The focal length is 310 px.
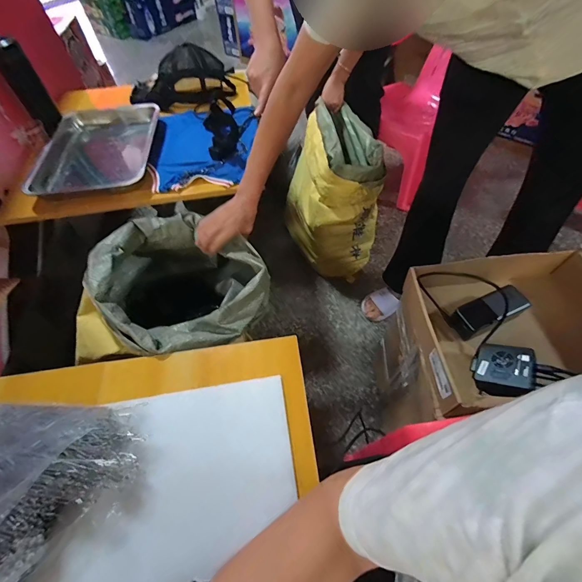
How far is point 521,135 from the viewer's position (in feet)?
5.319

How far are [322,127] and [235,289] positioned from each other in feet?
2.361

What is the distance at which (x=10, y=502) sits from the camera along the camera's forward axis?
1.273ft

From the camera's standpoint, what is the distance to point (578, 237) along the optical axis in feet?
4.117

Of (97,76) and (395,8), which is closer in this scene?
(395,8)

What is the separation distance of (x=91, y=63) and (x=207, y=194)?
4.817 feet

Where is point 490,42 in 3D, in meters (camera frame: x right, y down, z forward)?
(0.299, -0.372, 0.471)

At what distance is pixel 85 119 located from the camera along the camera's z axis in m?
0.984

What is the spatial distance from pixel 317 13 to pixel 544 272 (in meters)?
0.687

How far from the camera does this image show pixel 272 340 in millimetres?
534

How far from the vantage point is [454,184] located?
80.3 cm

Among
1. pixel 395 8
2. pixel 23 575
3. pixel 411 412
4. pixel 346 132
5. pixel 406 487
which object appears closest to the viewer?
pixel 406 487

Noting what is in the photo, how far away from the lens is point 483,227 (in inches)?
54.28

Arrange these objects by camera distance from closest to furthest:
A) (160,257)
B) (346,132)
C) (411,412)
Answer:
(411,412), (160,257), (346,132)

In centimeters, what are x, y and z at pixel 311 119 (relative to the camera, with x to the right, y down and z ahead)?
(7.4, -63.2, 115.9)

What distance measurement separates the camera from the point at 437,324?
2.218 feet

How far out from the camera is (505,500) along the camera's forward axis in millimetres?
150

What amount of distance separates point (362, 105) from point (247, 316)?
107.8 cm

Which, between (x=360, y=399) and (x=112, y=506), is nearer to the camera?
(x=112, y=506)

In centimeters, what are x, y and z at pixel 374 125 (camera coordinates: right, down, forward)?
(34.8, -68.9, 130.6)

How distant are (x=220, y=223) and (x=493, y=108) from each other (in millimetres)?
631

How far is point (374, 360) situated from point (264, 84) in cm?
87.8

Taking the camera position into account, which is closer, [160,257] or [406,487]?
[406,487]
